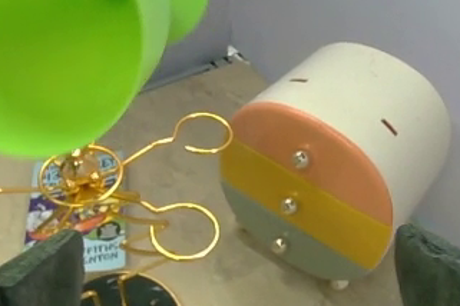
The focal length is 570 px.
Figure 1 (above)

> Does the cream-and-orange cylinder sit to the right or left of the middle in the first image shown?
Right
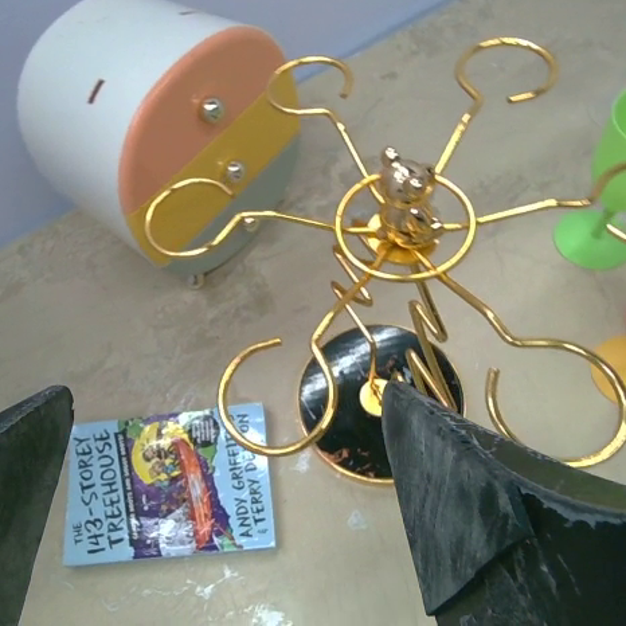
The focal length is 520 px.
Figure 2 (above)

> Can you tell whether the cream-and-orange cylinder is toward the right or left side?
Left
